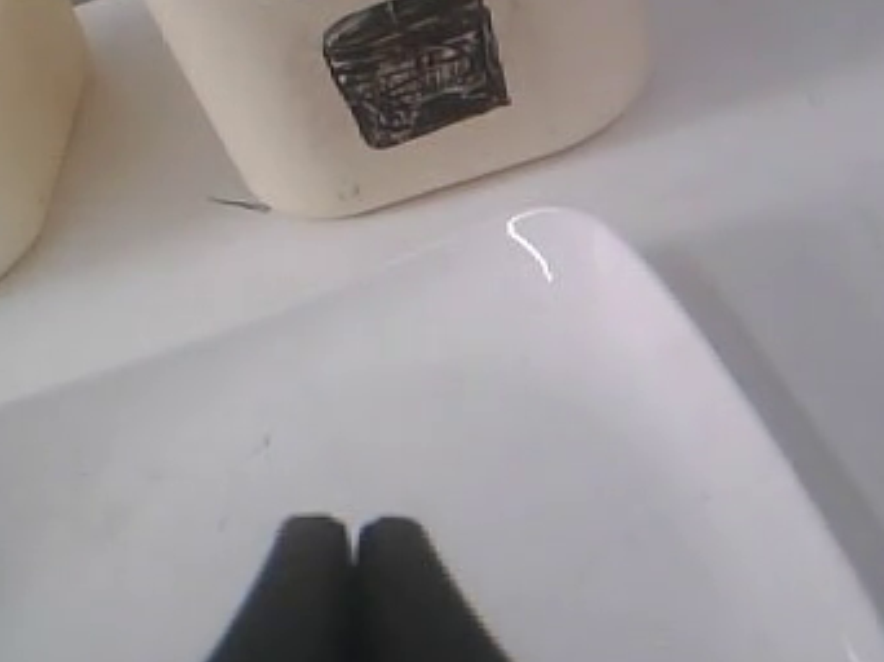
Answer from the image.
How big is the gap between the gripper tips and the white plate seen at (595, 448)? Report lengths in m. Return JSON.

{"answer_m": 0.231}

